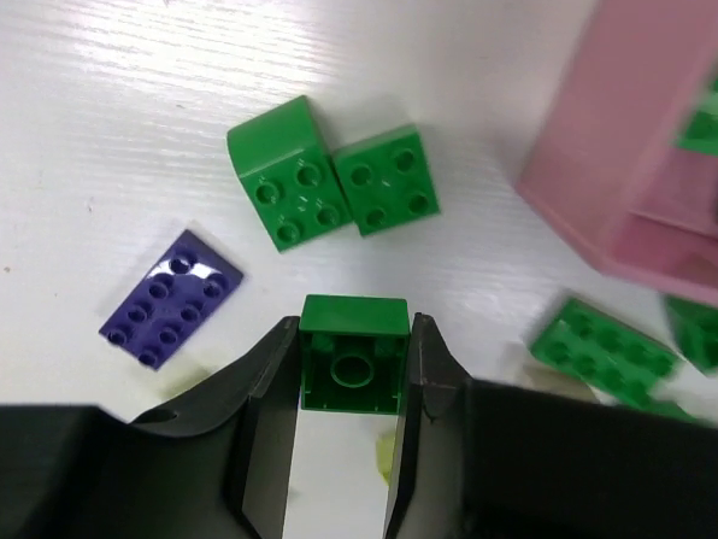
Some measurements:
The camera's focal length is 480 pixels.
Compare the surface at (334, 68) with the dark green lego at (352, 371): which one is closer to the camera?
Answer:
dark green lego at (352, 371)
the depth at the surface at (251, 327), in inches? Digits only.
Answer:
8.5
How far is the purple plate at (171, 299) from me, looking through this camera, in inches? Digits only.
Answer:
7.8
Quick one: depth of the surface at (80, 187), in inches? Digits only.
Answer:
7.3
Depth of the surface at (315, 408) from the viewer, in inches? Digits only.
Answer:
5.6
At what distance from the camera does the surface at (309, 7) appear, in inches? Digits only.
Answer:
6.4
